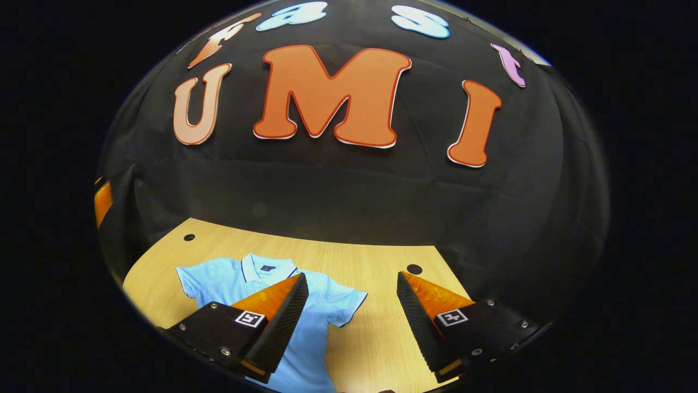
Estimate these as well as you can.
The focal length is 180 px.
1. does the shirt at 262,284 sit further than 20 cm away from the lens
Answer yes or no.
Yes.
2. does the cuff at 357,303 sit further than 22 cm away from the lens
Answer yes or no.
Yes.
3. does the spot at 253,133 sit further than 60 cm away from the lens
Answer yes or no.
No.
